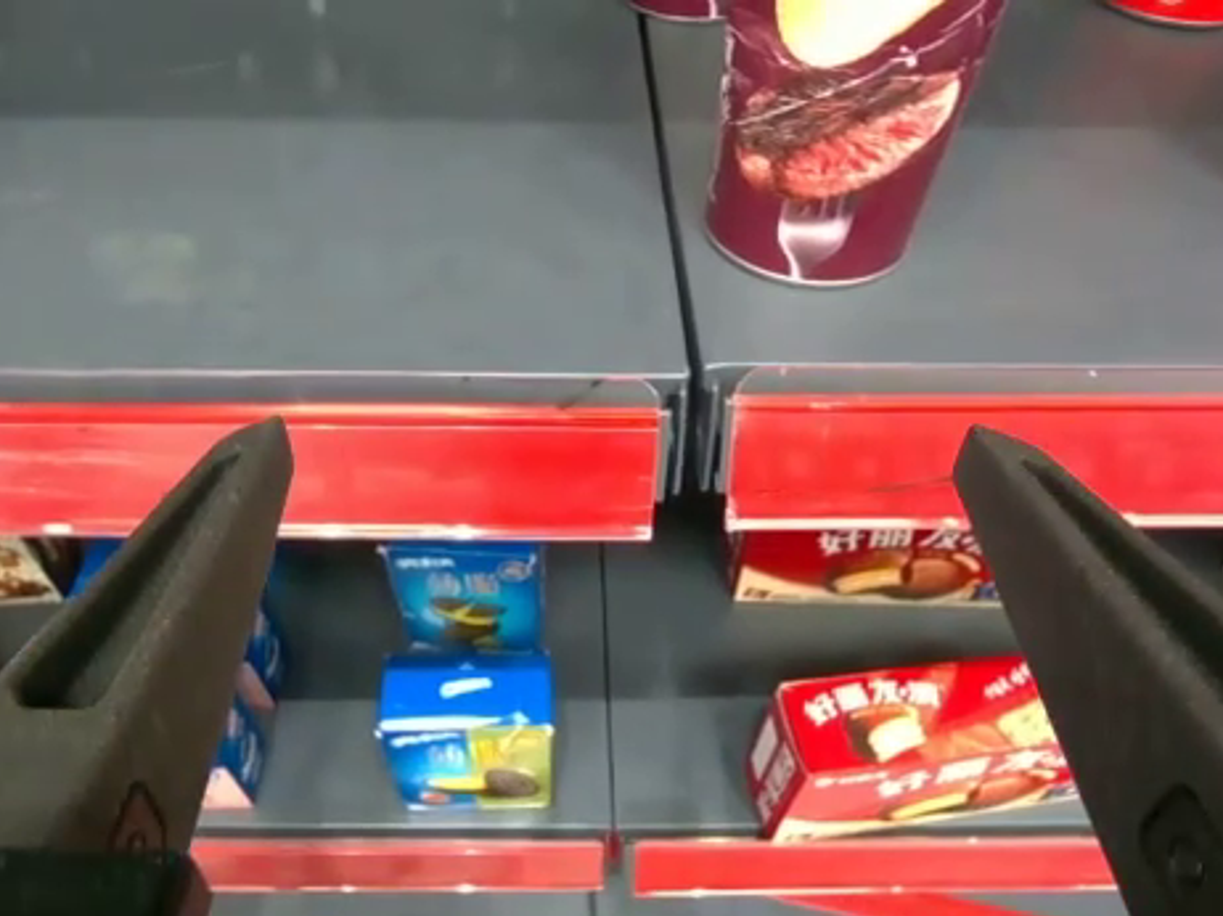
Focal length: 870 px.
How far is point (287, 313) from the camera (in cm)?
25.6
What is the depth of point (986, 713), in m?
0.49
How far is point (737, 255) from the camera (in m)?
0.27
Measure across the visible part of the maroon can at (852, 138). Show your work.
Actual size ≈ 6.0 cm
Edges: (723, 127), (945, 146)
Apparent size = sqrt((945 - 723)^2 + (146 - 127)^2) = 223 px
